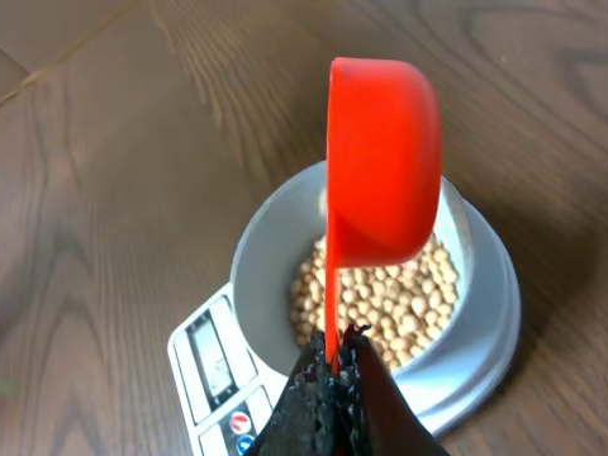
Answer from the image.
**Question:** which is nearer, point (424, 313) or the scoop at (384, 157)
A: the scoop at (384, 157)
B: point (424, 313)
**Answer:** A

**Question:** Tell me the distance between the bowl at (402, 307) and the scoop at (384, 157).
A: 129 mm
B: 273 mm
**Answer:** A

**Question:** I'd like to know the distance between point (542, 167) and point (435, 364).
A: 156 mm
B: 82 mm
**Answer:** A

